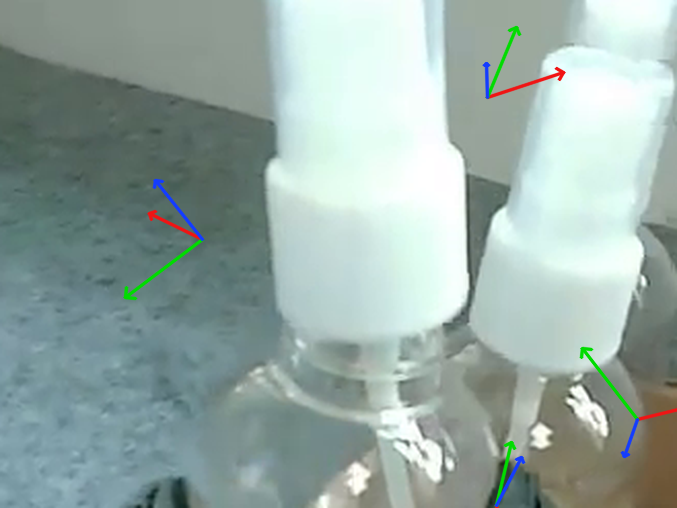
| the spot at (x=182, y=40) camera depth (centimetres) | 50 |
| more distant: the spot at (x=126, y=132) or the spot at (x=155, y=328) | spot at (x=126, y=132) |
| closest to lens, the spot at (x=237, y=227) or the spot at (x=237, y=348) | spot at (x=237, y=348) |
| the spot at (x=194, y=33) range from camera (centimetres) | 49 |
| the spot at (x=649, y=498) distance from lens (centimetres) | 24 |
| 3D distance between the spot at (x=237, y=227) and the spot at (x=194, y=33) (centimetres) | 15 |
